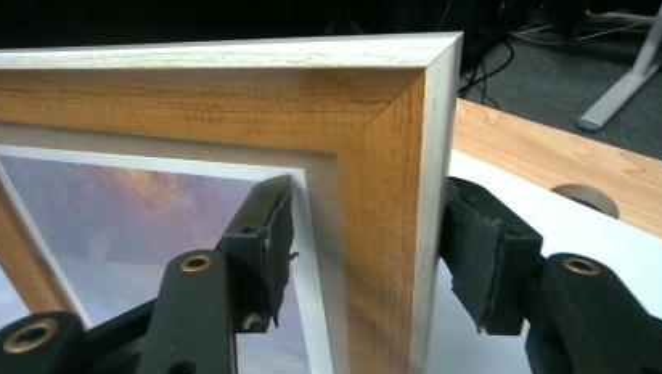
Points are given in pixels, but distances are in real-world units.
Prompt: Between the spot at pixel x=407, y=217 and the spot at pixel x=519, y=85, what's the distance?
Response: 1.563m

Prompt: So how far away from us is the spot at pixel x=407, y=217 in this picture?
Response: 0.082m

Prompt: Give an estimate of the distance between the spot at pixel x=418, y=114 and the spot at pixel x=26, y=60.
Response: 0.129m

Prompt: what depth is the spot at pixel x=26, y=60 at
Response: 0.114m

